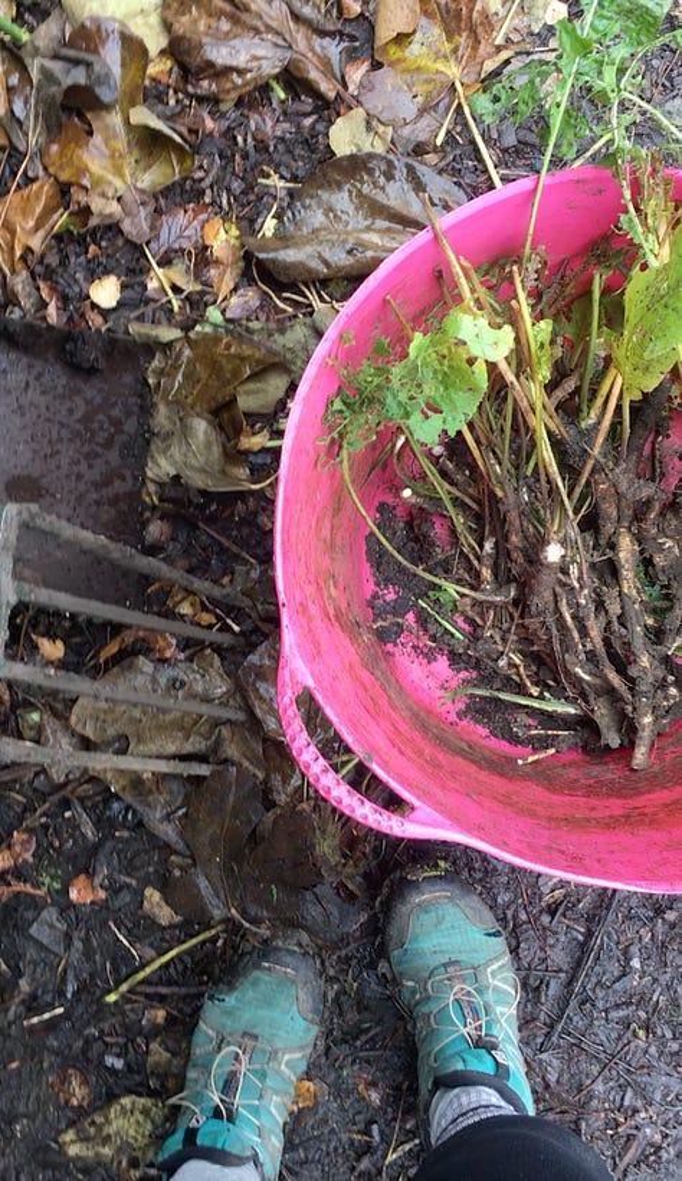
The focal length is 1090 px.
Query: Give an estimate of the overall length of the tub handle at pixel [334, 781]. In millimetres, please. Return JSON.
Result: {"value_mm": 127}
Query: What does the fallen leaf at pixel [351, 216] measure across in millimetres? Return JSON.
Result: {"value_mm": 90}
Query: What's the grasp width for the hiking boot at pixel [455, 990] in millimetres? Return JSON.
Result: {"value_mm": 91}
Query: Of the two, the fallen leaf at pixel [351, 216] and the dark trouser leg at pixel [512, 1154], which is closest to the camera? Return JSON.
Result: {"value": "dark trouser leg"}
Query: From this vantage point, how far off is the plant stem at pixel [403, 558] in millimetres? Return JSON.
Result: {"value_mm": 802}
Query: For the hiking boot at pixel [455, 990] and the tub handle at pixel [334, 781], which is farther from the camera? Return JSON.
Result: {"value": "hiking boot"}
